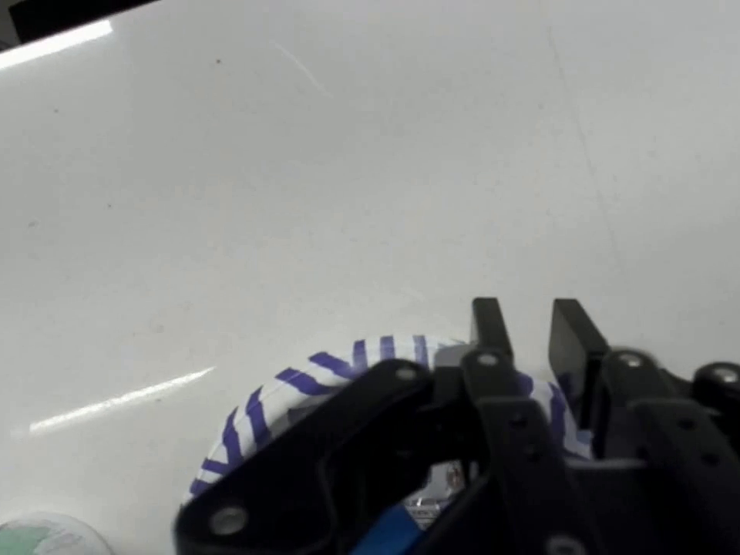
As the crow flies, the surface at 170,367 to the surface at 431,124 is 135 mm.
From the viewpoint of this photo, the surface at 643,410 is 97 mm away.
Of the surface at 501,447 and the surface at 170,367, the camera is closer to the surface at 501,447.
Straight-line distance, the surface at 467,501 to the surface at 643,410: 37 mm.
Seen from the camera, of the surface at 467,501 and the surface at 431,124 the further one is the surface at 431,124.
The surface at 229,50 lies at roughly 216 mm from the camera.
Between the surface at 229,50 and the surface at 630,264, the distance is 171 mm.
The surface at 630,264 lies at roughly 208 mm from the camera.
